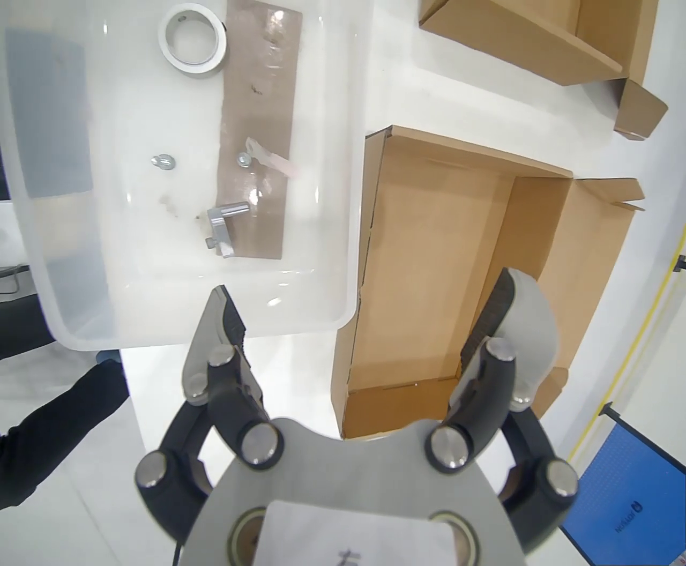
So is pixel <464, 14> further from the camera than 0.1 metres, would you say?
Yes.
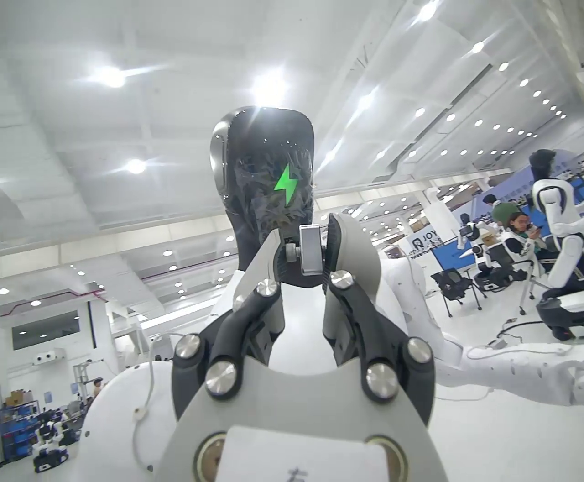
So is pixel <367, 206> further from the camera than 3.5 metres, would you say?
Yes.
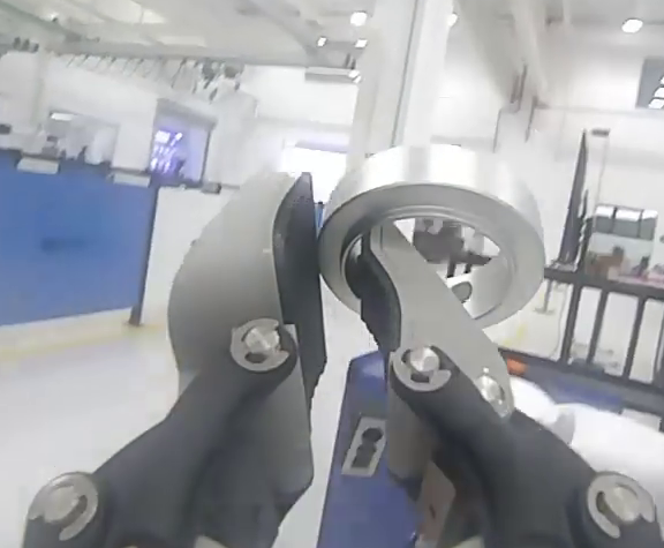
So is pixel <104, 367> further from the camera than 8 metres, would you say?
No.
